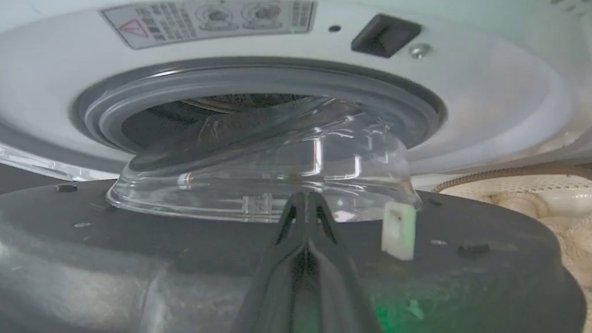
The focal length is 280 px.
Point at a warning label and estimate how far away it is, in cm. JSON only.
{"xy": [208, 17], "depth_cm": 9.9}
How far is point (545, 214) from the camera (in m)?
0.43
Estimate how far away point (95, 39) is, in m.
0.11
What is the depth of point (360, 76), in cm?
14.5
